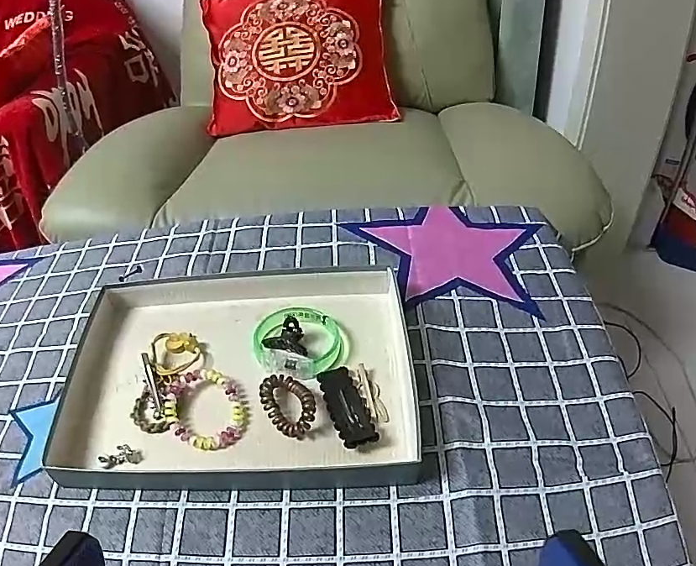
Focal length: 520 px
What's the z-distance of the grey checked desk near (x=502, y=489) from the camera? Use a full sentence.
The grey checked desk near (x=502, y=489) appears at a camera distance of 35.3 cm.
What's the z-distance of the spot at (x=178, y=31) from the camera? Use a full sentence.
The spot at (x=178, y=31) appears at a camera distance of 153.7 cm.
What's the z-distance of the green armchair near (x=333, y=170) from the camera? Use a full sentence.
The green armchair near (x=333, y=170) appears at a camera distance of 89.0 cm.
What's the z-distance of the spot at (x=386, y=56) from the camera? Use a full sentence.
The spot at (x=386, y=56) appears at a camera distance of 111.7 cm.
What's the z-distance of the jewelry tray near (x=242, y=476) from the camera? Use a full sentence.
The jewelry tray near (x=242, y=476) appears at a camera distance of 34.4 cm.
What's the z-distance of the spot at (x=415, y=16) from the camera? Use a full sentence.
The spot at (x=415, y=16) appears at a camera distance of 112.1 cm.
